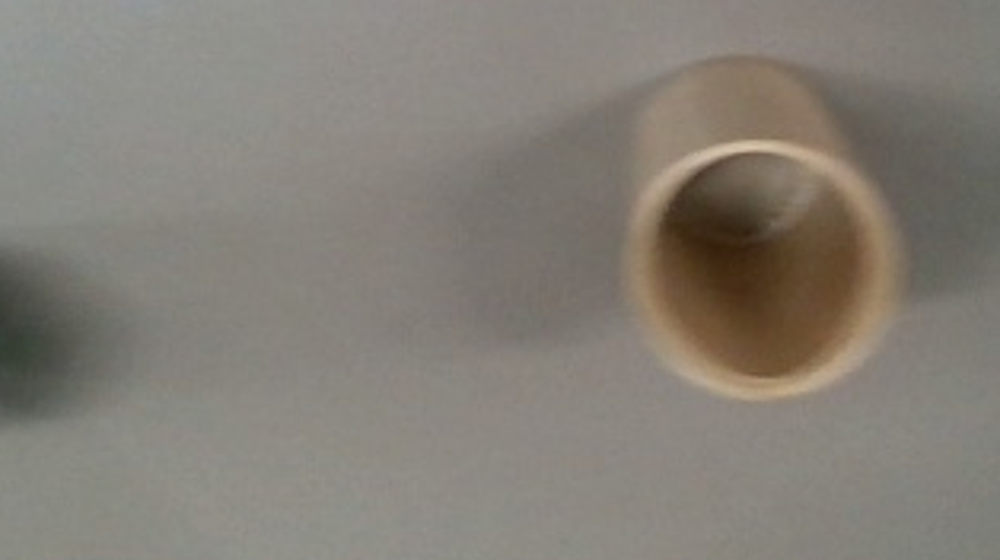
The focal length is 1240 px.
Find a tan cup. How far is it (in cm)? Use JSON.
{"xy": [762, 246], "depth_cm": 47.8}
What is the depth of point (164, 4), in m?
0.48
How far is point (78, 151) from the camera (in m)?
0.51
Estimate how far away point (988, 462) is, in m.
0.52
